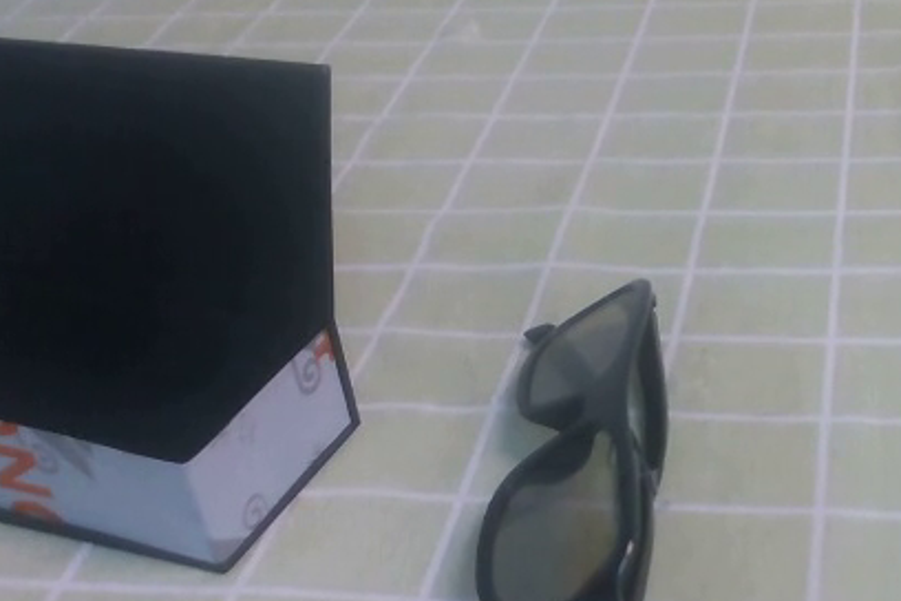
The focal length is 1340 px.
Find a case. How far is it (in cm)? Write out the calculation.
Location: (131, 259)
Opposite edges: (152, 51), (152, 555)
Apparent size = 555 - 51 = 504 px
Physical size: about 13.7 cm
Depth = focal length * physical size / apparent size = 1340 * 13.7 / 504 = 36.4 cm
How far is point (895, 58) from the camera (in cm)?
57.4
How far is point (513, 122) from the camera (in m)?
0.550
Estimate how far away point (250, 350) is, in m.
0.367
